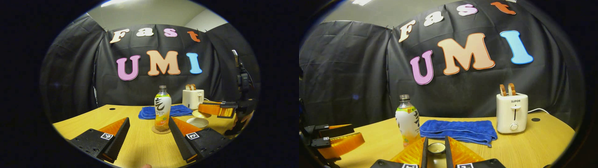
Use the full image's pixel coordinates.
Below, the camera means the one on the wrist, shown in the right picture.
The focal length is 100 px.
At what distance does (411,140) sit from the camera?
207 mm

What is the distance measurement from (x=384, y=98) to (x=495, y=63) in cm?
114.7

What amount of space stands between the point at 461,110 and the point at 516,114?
1.489ft

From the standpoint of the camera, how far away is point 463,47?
72.2 centimetres

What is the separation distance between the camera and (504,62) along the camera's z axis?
0.589 m

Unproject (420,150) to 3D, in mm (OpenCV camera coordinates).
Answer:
(-32, 87, 86)

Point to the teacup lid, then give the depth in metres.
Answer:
(437, 148), 0.105 metres

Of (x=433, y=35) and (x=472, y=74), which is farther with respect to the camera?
(x=433, y=35)

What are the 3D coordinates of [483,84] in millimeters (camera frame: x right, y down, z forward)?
(242, -2, 646)

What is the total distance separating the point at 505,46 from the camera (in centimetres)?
59.1

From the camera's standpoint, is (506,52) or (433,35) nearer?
(506,52)

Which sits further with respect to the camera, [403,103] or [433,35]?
[433,35]

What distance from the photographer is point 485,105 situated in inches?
25.22

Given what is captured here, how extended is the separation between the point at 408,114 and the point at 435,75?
0.609 metres

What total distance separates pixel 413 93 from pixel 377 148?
67.2 centimetres

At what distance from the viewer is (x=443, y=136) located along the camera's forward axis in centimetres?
33.2

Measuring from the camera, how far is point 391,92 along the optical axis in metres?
0.992

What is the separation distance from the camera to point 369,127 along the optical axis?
44.5cm
